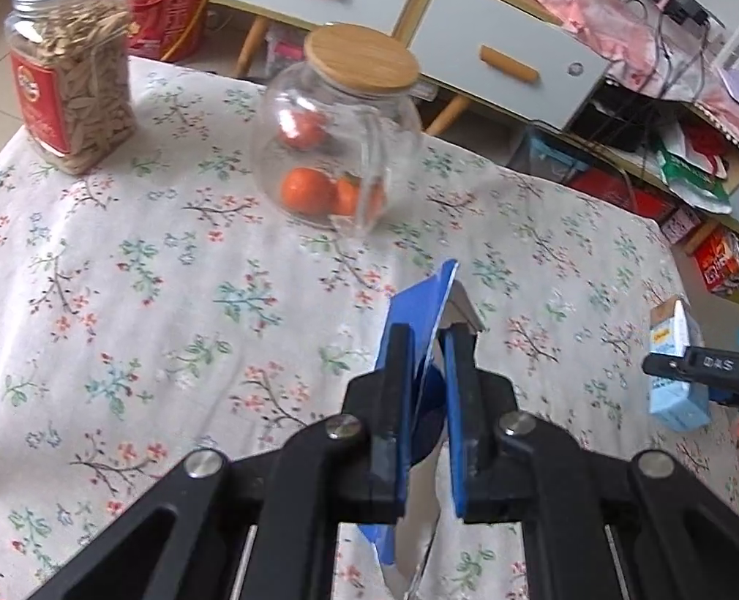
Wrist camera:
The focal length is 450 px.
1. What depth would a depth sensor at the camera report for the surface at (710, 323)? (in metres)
roughly 0.996 m
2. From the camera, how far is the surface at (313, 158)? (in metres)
roughly 0.293 m
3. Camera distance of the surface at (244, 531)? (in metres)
roughly 0.069 m
